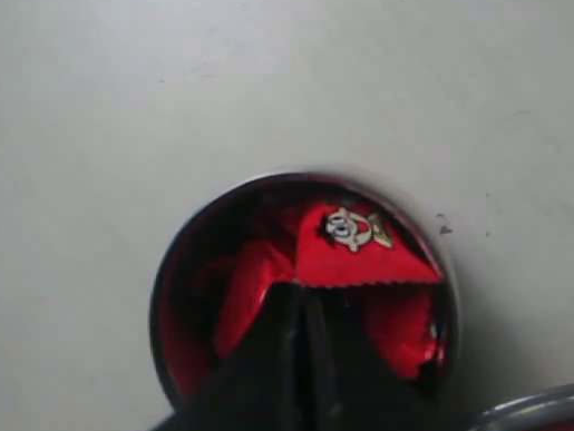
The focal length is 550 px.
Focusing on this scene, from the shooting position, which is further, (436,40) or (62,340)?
(62,340)

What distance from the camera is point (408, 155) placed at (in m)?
0.19

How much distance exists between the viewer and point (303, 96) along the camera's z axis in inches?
7.89

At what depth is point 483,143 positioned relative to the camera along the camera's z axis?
0.19 m

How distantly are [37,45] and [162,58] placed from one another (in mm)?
53

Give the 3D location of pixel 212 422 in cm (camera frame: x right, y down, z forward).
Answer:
(-0.9, 2.5, 6.9)

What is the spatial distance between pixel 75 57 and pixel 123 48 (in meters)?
0.02

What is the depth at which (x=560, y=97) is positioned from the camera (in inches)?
7.22

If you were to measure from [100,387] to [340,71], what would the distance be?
0.15 metres

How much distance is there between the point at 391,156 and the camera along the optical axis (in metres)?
0.20

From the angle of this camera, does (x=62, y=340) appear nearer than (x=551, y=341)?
No

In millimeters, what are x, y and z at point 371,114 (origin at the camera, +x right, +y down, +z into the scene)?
(31, -37, 196)

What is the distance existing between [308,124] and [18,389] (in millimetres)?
151

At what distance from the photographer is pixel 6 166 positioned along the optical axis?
0.22 meters

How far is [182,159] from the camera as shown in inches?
8.25

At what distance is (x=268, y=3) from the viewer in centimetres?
20.3

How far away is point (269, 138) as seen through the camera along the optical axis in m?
0.20

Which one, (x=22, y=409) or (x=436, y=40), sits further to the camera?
(x=22, y=409)

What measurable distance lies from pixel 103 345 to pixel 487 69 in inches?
6.85

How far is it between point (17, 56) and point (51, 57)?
15 millimetres

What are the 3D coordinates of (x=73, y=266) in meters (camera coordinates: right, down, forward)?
(-0.082, 0.019, 0.218)
